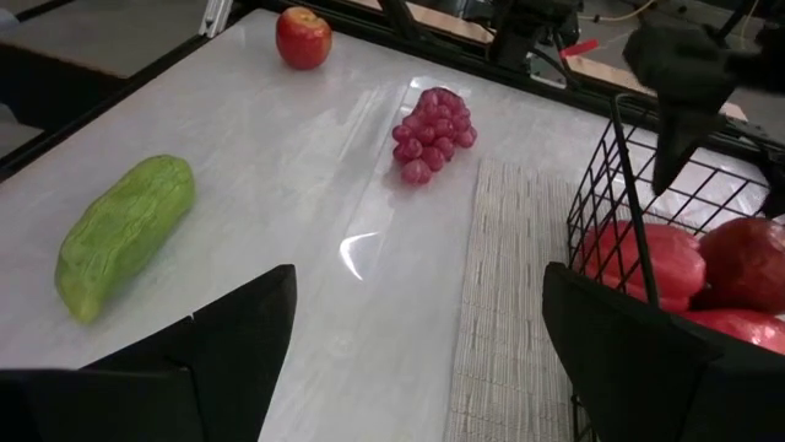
To be in line with the apple located at column 303, row 32, the fingertips should slide 0.107 m left.
Lining my fingers up with the red fruit located at column 742, row 247 takes a sideways move of 0.249 m right.
The side of the gripper that the green cucumber is on is the left.
Looking down the gripper's axis, the fingertips are behind the apple located at column 303, row 32 by 0.383 m.
For pointing at the apple located at column 303, row 32, the required shift in the wrist image is up.
